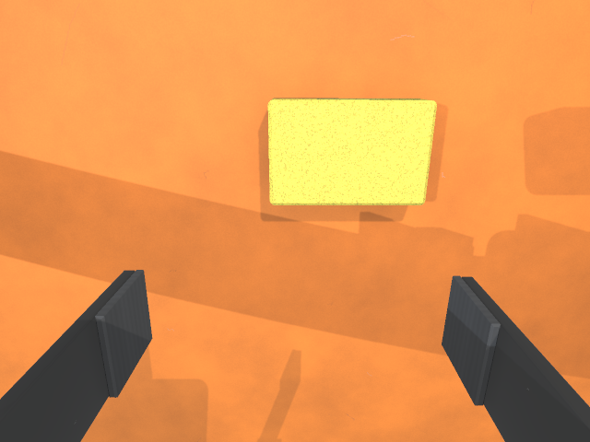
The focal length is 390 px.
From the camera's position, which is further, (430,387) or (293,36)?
(430,387)

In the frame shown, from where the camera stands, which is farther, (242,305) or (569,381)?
(569,381)

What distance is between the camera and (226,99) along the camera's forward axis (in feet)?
0.74

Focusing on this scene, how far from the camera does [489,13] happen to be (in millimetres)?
212

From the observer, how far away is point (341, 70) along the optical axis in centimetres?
22.2

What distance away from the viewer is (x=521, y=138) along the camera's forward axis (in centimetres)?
23.5

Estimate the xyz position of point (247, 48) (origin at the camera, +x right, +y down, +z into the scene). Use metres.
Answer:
(-0.027, -0.097, 0.217)

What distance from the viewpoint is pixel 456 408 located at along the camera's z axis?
30.7cm

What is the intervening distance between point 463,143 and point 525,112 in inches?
1.52

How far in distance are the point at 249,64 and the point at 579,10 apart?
0.18 metres

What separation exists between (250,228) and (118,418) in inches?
7.71

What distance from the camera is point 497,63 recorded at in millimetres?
221

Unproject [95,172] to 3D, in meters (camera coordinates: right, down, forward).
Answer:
(-0.124, -0.030, 0.241)

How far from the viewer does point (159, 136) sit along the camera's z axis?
0.767ft

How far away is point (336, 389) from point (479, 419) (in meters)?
0.12

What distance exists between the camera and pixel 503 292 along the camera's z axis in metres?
0.27

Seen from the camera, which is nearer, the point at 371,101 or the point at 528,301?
the point at 371,101
